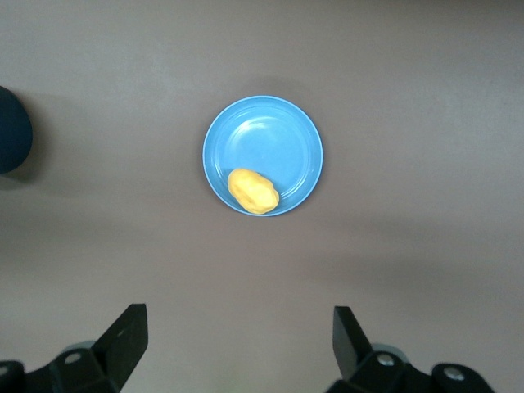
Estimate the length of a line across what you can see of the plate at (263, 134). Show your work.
True span ≈ 19.9 cm
Edge pixels: (203, 155), (322, 155)
Apparent span = 322 - 203 = 119 px
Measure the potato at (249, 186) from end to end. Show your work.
True span ≈ 8.9 cm
Edge pixels: (233, 170), (272, 209)
Apparent span = √((272 - 233)² + (209 - 170)²) = 55 px
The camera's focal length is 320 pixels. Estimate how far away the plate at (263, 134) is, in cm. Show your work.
Depth = focal length · true span / apparent span = 320 · 19.9 / 119 = 53.5 cm
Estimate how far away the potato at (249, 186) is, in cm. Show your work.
Depth = focal length · true span / apparent span = 320 · 8.9 / 55 = 51.8 cm
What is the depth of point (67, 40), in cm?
53.4
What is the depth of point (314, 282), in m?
0.582
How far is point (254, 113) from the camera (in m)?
0.528
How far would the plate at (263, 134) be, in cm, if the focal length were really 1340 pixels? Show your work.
Depth = focal length · true span / apparent span = 1340 · 19.9 / 119 = 224.1 cm
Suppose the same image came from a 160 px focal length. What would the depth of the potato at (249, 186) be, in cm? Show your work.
Depth = focal length · true span / apparent span = 160 · 8.9 / 55 = 25.9 cm
